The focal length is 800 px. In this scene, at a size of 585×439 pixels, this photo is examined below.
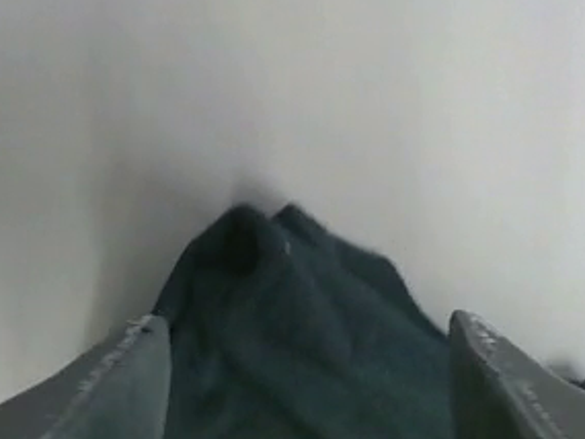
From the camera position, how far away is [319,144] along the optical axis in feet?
0.724

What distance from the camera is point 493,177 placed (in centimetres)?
26.1

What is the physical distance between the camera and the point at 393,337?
9.14 inches

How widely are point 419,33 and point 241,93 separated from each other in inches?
2.53

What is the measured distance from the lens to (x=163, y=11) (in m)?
0.192

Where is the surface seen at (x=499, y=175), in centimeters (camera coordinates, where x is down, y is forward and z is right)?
(-1.4, 26.3, 6.8)

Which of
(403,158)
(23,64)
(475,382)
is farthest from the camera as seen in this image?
(403,158)

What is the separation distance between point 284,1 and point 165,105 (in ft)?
0.145

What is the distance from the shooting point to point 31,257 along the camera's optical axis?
0.589ft

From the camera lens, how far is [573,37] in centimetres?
27.9

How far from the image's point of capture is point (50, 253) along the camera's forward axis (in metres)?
0.182

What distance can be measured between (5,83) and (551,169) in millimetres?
185

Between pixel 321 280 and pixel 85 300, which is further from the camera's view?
pixel 321 280

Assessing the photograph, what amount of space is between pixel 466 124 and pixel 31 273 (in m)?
0.141

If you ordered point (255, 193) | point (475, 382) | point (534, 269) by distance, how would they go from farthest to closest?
1. point (534, 269)
2. point (255, 193)
3. point (475, 382)

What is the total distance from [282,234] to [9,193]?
70mm

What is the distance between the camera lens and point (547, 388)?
0.343 ft

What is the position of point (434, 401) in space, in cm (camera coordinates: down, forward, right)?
(5.5, 24.2, 4.3)

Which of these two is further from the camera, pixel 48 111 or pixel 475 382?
pixel 48 111

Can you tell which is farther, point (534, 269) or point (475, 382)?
point (534, 269)

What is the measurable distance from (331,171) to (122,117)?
0.063 meters

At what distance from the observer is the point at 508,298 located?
271 mm

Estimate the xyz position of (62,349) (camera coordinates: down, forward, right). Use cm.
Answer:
(3.0, 18.6, -5.3)
